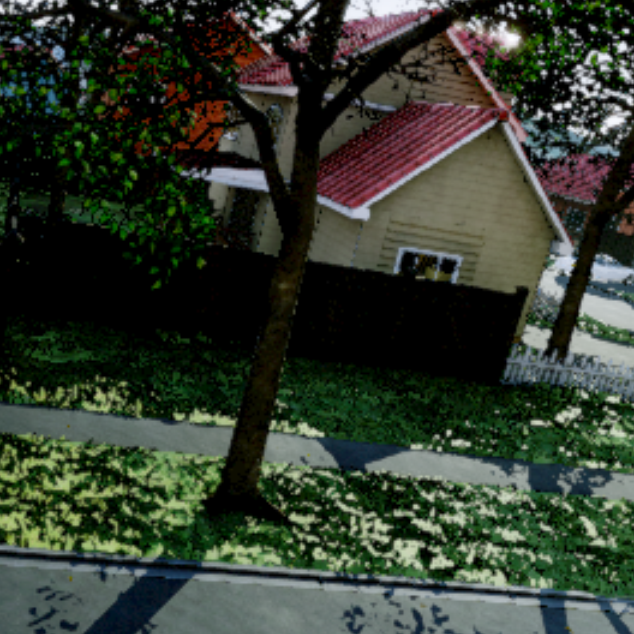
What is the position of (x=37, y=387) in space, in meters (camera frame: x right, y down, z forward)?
(-5.02, 1.28, 13.09)

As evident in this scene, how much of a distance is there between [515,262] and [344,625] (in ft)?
55.1

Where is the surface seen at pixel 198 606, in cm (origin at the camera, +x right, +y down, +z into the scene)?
(-144, 338, 902)

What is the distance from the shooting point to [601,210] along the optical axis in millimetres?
21669

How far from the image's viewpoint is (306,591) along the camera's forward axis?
10050 mm

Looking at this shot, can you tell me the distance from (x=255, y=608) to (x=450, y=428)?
814 cm

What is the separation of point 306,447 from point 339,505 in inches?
73.0

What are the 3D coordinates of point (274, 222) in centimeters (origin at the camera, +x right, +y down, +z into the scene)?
(-163, -329, 2684)

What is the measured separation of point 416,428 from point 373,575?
18.7 feet

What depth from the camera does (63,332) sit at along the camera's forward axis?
1559 cm

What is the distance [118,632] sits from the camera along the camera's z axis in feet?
26.7

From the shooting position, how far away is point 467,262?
24.1 meters

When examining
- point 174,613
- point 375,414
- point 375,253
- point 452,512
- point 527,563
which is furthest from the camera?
point 375,253

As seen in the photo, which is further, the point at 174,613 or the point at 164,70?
the point at 174,613

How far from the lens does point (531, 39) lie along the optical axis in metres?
10.6

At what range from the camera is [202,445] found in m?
12.9

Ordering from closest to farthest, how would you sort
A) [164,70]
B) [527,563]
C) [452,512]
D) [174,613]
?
[164,70] → [174,613] → [527,563] → [452,512]

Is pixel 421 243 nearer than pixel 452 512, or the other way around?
pixel 452 512

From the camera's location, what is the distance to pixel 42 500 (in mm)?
9937

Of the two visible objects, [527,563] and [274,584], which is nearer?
[274,584]

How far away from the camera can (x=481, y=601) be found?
1117 centimetres

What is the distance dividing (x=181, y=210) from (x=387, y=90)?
69.1 ft

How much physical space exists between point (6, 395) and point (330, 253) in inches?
527
